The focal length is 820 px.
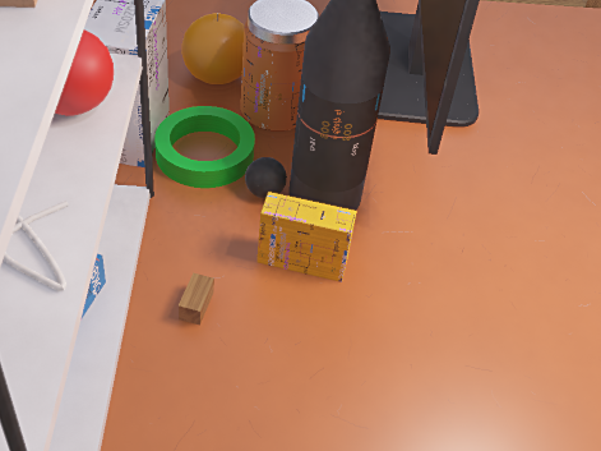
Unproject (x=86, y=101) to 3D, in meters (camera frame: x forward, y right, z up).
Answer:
(0.621, -0.166, 0.096)

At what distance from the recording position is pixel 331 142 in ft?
2.50

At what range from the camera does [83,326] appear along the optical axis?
70.6 centimetres

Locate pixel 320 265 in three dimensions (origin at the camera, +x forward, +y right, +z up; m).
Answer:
(0.771, 0.019, -0.037)

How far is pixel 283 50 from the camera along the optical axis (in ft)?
2.76

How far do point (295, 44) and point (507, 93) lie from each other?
0.30 metres

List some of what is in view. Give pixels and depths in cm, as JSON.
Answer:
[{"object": "block", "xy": [195, 298], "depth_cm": 72.8}, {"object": "jar", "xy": [274, 60], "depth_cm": 84.8}, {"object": "box", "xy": [305, 236], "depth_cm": 74.8}]

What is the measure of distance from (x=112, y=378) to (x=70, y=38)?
13.01 inches

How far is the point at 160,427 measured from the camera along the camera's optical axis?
66.1 centimetres

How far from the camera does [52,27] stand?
1.485 feet

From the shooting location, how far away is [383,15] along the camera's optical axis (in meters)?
1.09

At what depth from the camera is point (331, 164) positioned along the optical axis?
2.561ft

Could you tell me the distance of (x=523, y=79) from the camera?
1031mm
